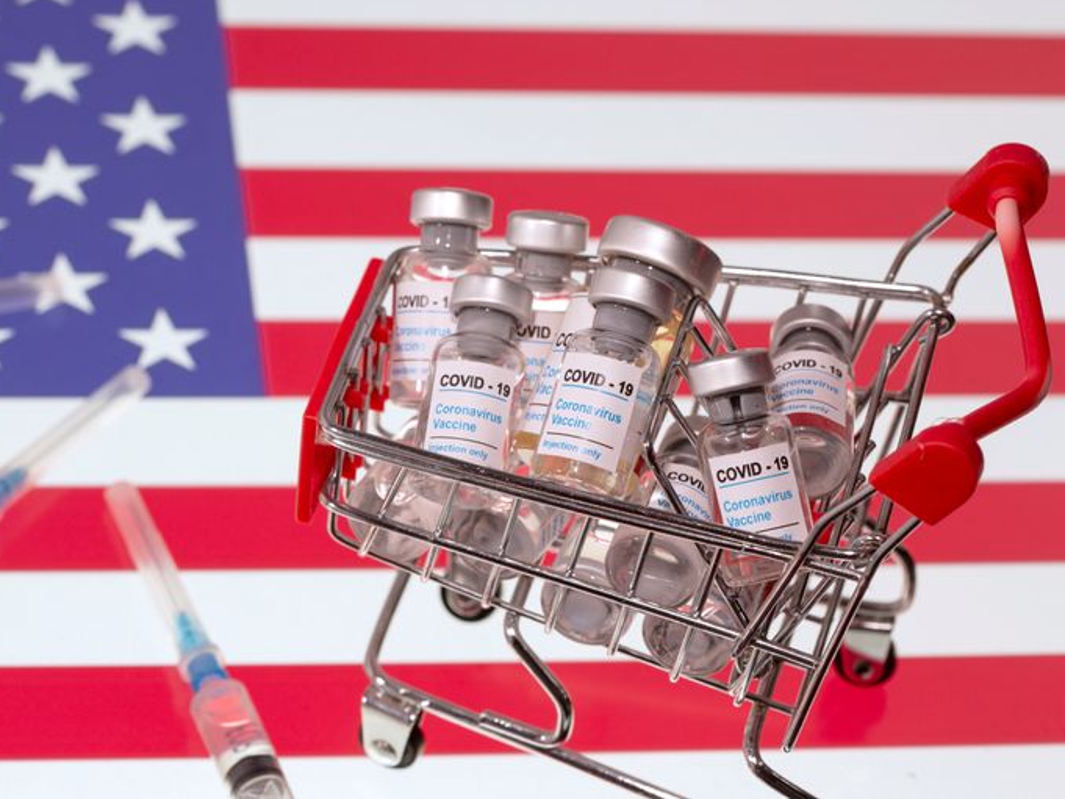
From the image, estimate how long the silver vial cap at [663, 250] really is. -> 0.7 in.
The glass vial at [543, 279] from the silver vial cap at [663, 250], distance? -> 1.4 in.
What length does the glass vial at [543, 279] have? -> 1.4 in.
